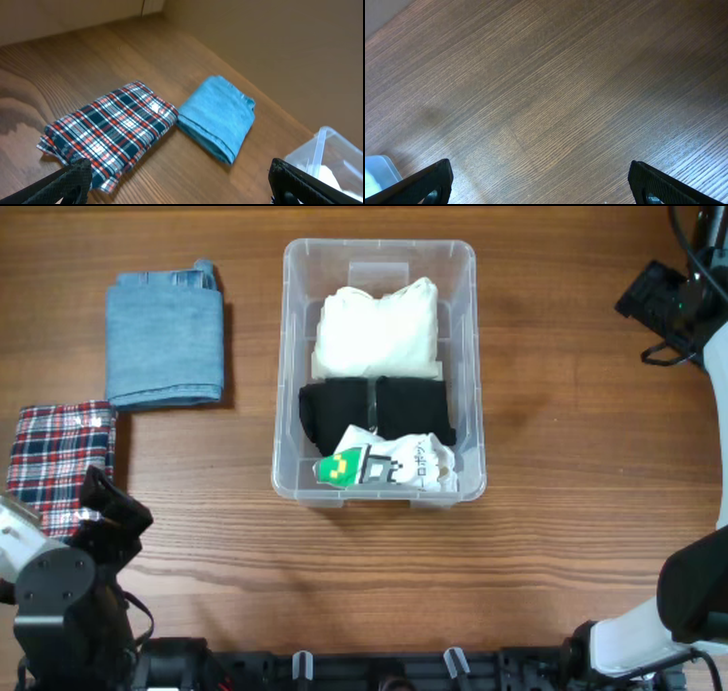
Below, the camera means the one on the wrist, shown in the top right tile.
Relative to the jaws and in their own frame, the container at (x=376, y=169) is 10.2in to the left, 5.5in down and 5.4in forward.
